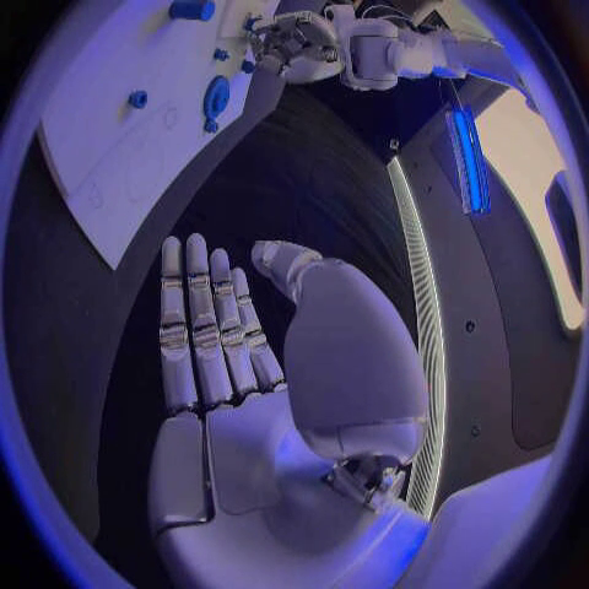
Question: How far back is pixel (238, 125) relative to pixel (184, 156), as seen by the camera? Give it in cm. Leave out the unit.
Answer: 15.6

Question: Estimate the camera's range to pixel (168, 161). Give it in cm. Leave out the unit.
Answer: 16.3

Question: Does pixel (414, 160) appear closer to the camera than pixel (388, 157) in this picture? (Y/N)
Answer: Y

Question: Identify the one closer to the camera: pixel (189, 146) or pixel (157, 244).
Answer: pixel (189, 146)

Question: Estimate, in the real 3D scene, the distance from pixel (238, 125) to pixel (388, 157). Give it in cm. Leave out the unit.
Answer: 302.2

